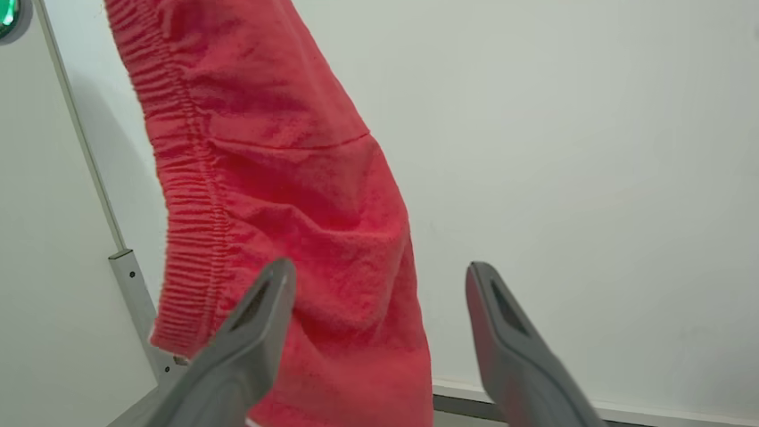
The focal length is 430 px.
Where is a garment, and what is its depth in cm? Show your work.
Position in the image: (277, 183)
Edge pixels: (168, 207), (390, 173)
Size in the image = √((390 − 168)² + (207 − 173)²) = 225 px
True size ≈ 8.4 cm
Depth = focal length × true size / size in the image = 430 × 8.4 / 225 = 16.1 cm
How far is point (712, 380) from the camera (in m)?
0.615
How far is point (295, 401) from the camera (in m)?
0.164
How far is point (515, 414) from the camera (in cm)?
7.6
